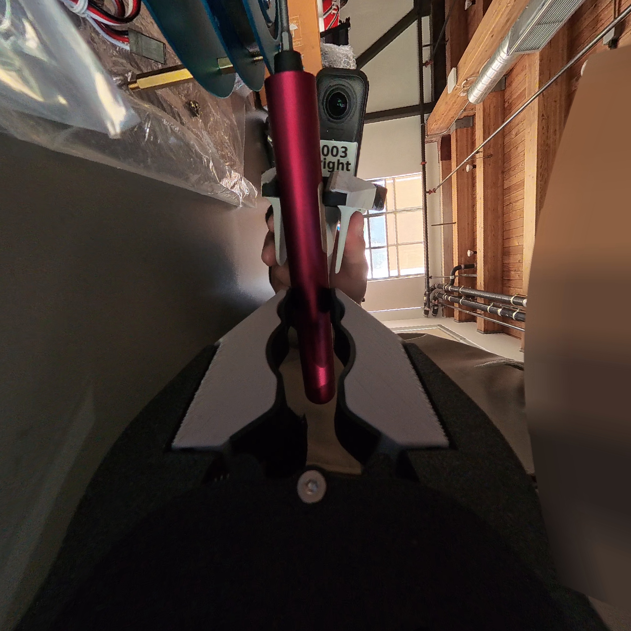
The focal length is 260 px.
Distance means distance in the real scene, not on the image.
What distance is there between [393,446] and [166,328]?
12.9cm

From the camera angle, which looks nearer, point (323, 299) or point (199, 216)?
point (323, 299)

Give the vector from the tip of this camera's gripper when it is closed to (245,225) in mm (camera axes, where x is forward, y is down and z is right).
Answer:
(115, -77, -71)

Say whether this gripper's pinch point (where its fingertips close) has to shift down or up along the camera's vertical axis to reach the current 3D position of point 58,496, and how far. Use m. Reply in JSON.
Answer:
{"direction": "down", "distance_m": 0.073}

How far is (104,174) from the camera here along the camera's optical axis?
110 millimetres

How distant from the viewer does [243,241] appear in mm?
258

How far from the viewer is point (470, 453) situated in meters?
0.061

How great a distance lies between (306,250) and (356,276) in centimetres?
13.1

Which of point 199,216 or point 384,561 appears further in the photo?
point 199,216

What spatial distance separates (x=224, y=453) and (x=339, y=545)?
1.24 inches

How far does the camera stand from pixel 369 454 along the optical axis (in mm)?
71

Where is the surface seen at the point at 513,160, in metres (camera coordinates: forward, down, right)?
(3.877, -2.265, 2.900)

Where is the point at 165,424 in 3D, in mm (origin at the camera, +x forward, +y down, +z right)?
(67, 28, -38)

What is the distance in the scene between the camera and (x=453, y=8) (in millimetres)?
4457

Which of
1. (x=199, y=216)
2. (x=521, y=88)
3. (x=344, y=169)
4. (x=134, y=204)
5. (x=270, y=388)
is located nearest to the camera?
(x=270, y=388)

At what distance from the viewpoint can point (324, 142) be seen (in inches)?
9.26

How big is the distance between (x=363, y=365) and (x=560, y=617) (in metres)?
0.058

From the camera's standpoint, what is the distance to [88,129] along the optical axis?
0.103m

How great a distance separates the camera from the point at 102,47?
11.1cm

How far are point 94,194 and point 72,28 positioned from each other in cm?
5.8

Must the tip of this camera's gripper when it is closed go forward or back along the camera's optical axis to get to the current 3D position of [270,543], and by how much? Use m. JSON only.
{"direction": "back", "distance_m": 0.108}

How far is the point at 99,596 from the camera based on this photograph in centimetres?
3.9

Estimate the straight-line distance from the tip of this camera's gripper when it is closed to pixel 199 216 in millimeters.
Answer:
102

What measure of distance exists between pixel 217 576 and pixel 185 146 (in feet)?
0.677

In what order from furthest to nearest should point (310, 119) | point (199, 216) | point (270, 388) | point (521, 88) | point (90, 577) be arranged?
point (521, 88)
point (199, 216)
point (310, 119)
point (270, 388)
point (90, 577)

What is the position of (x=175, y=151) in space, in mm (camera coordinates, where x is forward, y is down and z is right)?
(158, -97, -84)

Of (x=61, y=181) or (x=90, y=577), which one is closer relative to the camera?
(x=90, y=577)
